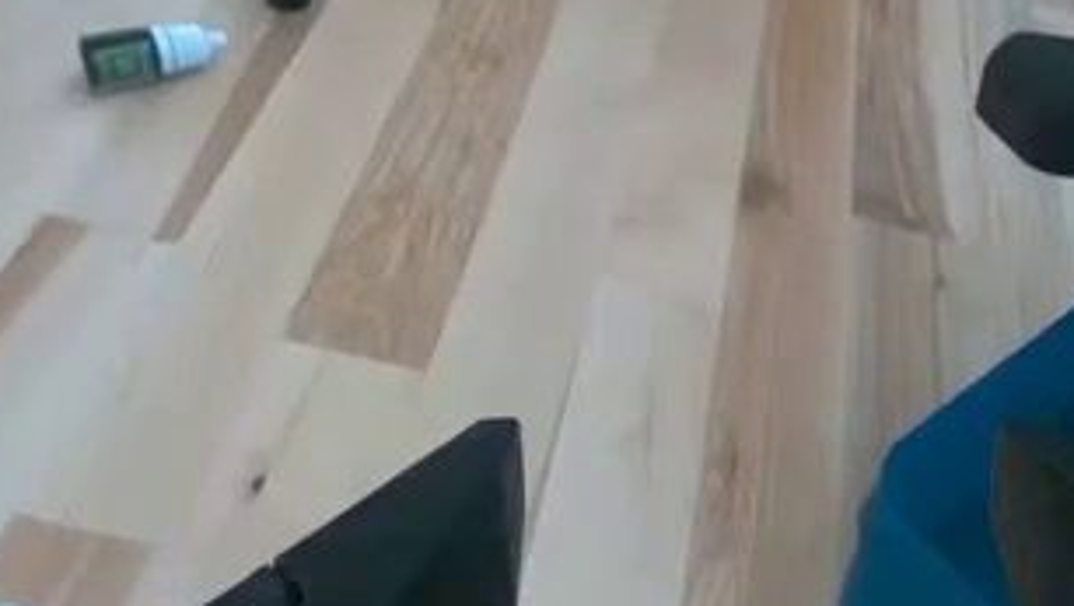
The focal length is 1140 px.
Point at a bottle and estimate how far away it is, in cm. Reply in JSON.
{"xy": [138, 54], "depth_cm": 40.0}
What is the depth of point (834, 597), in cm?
32.3
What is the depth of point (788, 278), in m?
0.405
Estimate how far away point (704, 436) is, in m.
0.352
